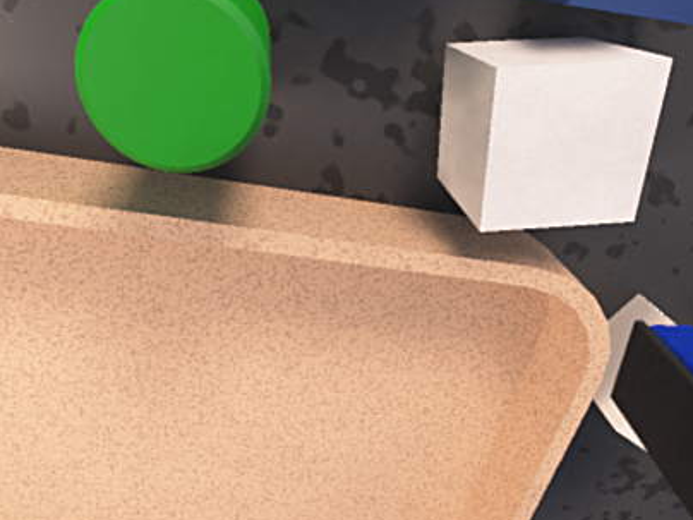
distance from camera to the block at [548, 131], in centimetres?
approx. 11.1 centimetres
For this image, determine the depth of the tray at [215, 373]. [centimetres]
approx. 16.6 centimetres
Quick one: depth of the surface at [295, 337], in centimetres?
approx. 16.4 centimetres
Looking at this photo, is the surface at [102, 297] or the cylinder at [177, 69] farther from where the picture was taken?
the surface at [102, 297]
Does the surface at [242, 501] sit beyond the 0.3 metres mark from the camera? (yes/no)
no
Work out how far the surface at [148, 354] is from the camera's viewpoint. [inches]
approx. 6.3 inches
